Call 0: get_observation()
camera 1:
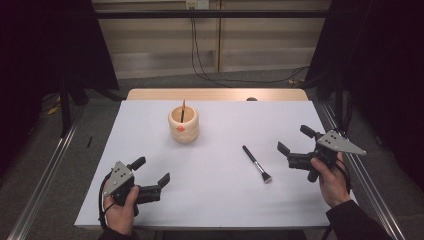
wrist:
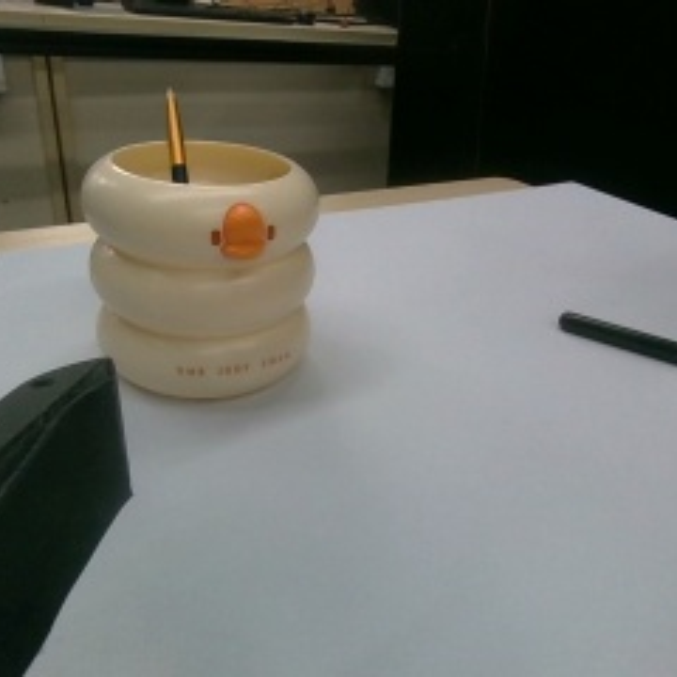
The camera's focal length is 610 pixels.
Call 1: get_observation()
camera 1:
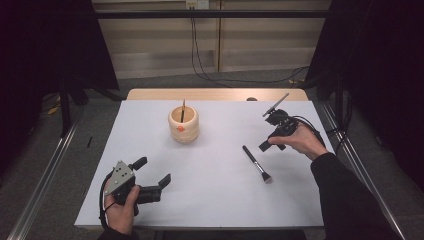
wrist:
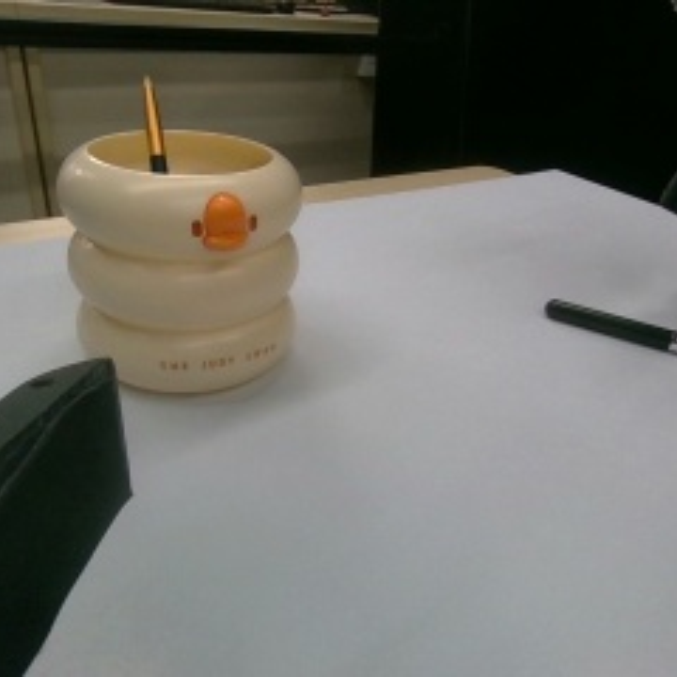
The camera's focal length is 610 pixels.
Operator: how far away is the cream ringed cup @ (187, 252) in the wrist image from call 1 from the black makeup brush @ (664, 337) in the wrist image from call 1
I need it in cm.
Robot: About 27.3 centimeters.
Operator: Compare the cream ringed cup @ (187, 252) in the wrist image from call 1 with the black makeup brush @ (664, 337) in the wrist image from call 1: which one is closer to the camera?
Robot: The cream ringed cup.
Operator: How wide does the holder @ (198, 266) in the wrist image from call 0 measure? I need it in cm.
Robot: About 9.7 centimeters.
